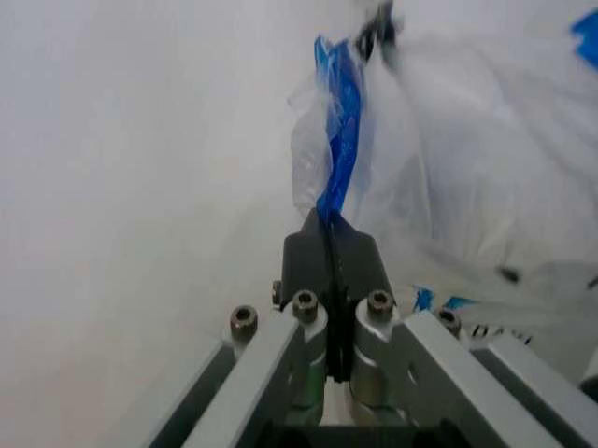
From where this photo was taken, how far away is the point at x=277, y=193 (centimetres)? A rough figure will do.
46 centimetres.
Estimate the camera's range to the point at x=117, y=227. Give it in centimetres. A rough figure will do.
44 centimetres.
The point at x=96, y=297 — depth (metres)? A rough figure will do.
0.46 metres.
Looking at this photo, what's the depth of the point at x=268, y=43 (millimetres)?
409 millimetres.
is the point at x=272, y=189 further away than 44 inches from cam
Nope.
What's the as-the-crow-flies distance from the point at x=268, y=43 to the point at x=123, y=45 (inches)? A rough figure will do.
7 inches.
